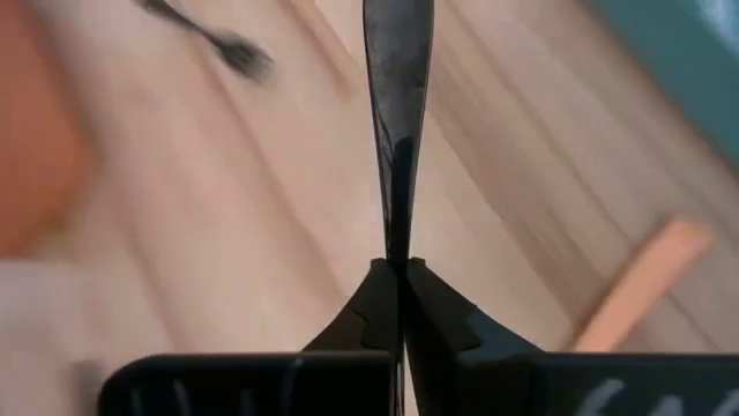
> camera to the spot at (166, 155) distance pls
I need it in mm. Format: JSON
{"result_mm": 301}
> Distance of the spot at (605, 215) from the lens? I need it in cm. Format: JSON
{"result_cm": 21.1}
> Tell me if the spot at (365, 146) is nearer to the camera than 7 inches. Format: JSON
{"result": false}
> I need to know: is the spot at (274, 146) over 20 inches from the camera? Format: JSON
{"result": false}
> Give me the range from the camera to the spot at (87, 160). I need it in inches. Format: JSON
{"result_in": 12.7}
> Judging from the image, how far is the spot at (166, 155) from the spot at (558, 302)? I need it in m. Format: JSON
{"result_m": 0.300}
